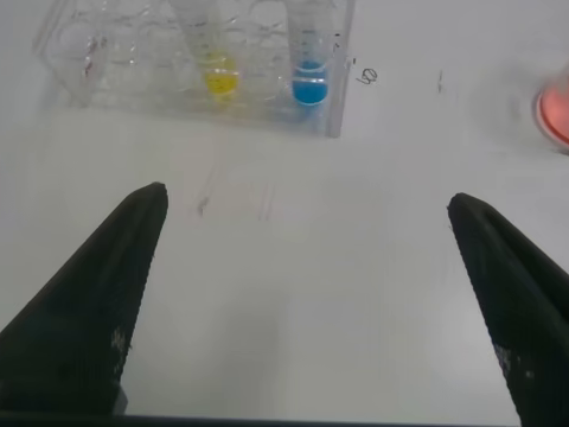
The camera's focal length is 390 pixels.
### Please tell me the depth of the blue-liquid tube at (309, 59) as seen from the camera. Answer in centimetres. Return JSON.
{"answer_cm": 27.0}

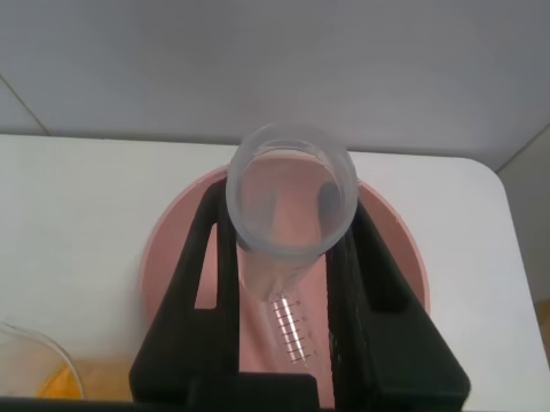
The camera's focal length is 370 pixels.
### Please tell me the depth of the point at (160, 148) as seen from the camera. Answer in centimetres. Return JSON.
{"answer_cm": 31.0}

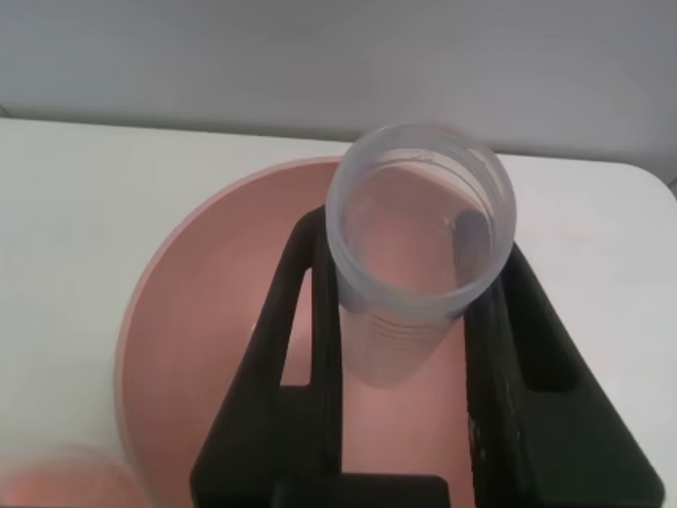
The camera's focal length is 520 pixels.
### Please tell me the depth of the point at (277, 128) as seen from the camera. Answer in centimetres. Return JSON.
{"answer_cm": 28.9}

